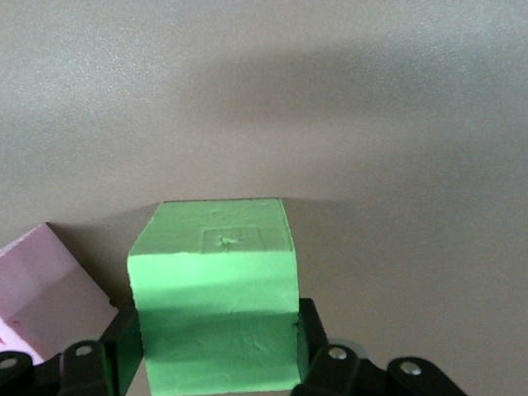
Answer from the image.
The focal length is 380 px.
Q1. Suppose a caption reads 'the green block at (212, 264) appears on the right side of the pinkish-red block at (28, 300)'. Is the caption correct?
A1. yes

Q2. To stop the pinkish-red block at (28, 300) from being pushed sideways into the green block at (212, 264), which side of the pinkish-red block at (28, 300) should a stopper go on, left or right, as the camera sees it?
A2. right

